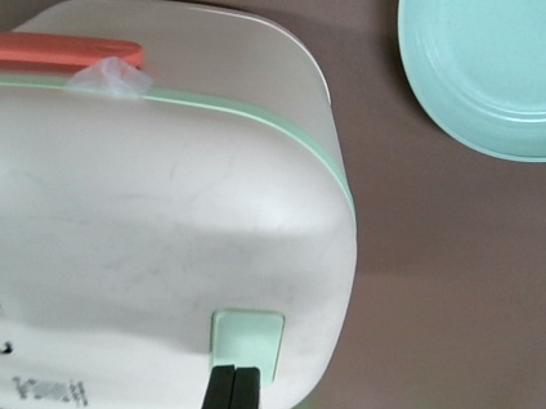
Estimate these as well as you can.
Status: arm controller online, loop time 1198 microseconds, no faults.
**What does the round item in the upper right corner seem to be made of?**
It seems to be made of plastic.

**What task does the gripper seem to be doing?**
Working the white box's latch

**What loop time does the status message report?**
1198 microseconds

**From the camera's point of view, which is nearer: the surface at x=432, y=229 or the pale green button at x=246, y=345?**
Should be the pale green button at x=246, y=345.

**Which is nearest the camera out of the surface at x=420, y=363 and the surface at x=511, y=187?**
The surface at x=511, y=187 is in front.

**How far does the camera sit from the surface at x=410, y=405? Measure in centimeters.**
That's 51 cm.

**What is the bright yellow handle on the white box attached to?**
The handle is orange-red, not yellow.

